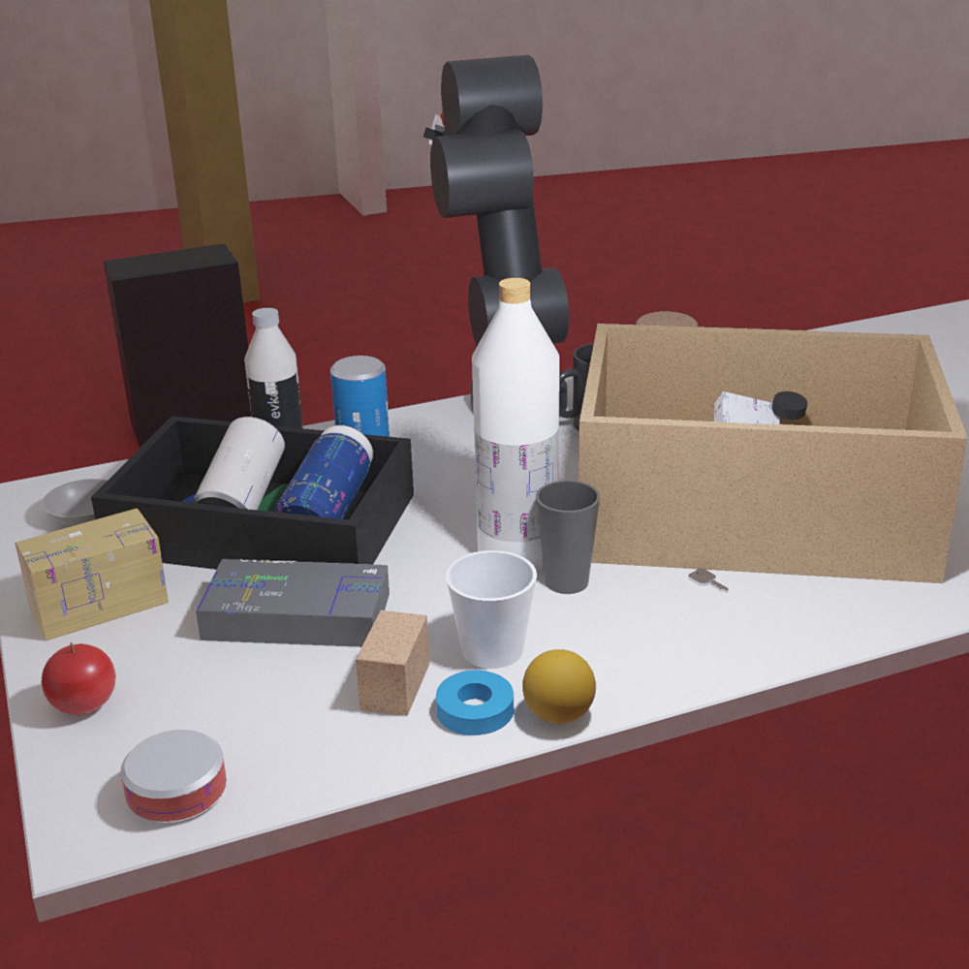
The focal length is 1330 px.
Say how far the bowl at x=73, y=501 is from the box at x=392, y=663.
0.56 m
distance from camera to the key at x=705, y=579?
1.39 m
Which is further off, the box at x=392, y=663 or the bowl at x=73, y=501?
the bowl
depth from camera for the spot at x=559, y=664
1.17 m
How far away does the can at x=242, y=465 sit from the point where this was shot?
1.43 m
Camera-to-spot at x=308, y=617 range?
1.30 m
